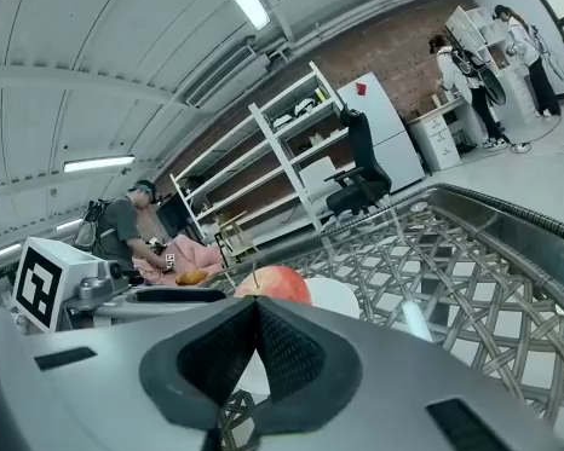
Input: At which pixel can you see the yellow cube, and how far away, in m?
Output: yellow cube not visible
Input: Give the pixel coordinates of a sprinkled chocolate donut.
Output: not in this picture
